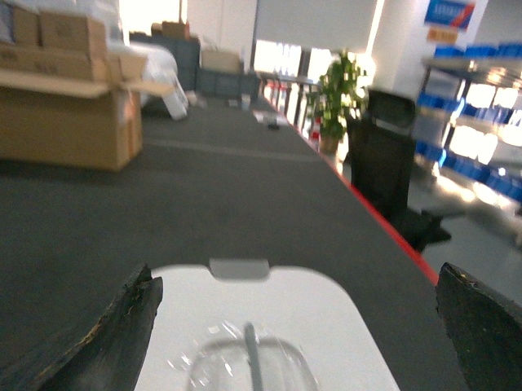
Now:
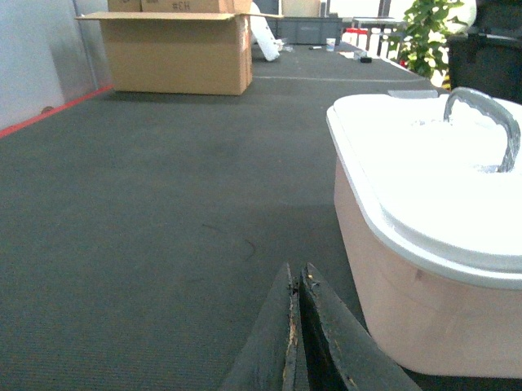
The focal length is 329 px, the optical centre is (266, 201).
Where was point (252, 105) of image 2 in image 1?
[124, 189]
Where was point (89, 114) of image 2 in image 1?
out of view
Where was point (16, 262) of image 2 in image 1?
out of view
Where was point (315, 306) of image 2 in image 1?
on the gripper
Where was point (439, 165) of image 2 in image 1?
out of view
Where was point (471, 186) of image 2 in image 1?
out of view
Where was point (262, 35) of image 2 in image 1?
[167, 93]
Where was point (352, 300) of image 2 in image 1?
out of view
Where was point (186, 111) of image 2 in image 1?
[35, 195]
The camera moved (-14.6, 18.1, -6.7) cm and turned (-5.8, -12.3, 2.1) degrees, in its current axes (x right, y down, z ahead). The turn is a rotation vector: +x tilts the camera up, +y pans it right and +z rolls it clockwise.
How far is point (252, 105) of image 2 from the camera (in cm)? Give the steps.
Match in image 1: (124, 189)
Lens distortion: small
Corrected for the turn = (124, 189) rotated by (5.8, 12.3, -2.1) degrees = (200, 161)
Parallax in y = 161 - 105 = 56 px
Pixels from centre = 161 - 201 = -40 px
Depth = (focal length * move down - pixels from centre * move ahead) / parallax = (329 * 18.1 - (-40) * (-6.7)) / 56 = (5954.9 - 268) / 56 = 5686.9 / 56 = 101.6 cm
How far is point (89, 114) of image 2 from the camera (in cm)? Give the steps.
Match in image 1: out of view, so can't triangulate
Depth ~ 92.3 cm
